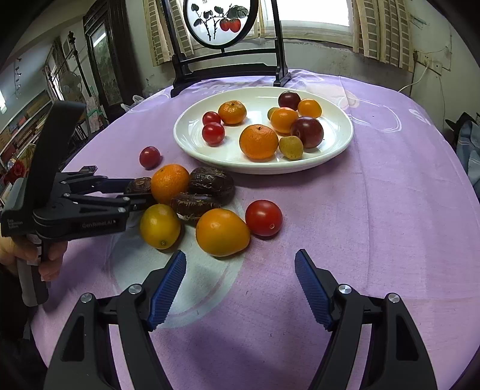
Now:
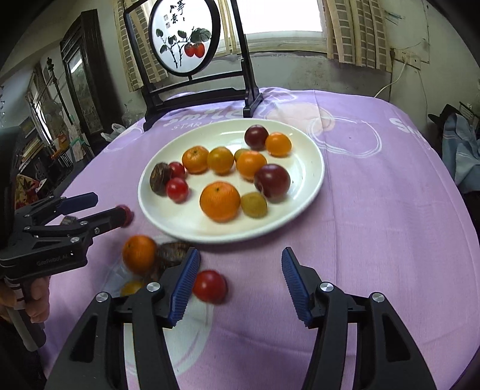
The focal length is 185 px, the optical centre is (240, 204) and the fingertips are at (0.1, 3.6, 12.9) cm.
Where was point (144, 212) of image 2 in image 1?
[181, 144]
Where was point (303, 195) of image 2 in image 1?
[335, 148]
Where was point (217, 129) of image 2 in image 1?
[250, 93]
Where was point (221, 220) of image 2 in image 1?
[259, 158]
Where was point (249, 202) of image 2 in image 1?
[288, 143]
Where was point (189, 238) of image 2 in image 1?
[228, 165]
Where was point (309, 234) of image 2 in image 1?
[341, 181]
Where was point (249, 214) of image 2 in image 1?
[286, 154]
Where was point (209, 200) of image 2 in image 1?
[251, 135]
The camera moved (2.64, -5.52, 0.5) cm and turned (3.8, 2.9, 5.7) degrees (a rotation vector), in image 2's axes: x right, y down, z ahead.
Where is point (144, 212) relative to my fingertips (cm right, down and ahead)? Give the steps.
Same point in image 1: (181, 144)
Lens distortion: too large to triangulate
Estimated depth ≈ 19.1 cm
Right of the camera ≈ -11.0 cm
Down from the camera ≈ 1.0 cm
From the fingertips = (right, down, depth) - fingertips = (-11.0, 1.0, 19.1) - (0.1, 3.6, 12.9) = (-11.1, -2.6, 6.2) cm
Between the fingers? no
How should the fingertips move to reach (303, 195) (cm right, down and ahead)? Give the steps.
Same point in image 1: (335, 148)
Lens distortion: too large to triangulate
Estimated depth ≈ 19.4 cm
Right of the camera ≈ 6.8 cm
Down from the camera ≈ -0.9 cm
From the fingertips = (right, down, depth) - fingertips = (6.8, -0.9, 19.4) - (0.1, 3.6, 12.9) = (6.7, -4.5, 6.5) cm
Between the fingers? no
